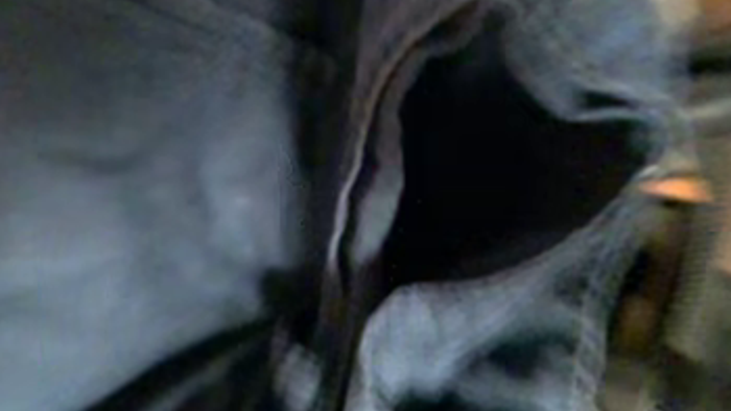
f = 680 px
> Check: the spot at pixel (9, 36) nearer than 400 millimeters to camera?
yes
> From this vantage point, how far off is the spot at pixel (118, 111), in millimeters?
189 millimeters
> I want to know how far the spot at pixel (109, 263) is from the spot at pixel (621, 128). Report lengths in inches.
5.6 inches
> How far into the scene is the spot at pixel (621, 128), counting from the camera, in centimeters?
15.7 centimeters
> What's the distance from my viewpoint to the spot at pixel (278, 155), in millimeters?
216 millimeters
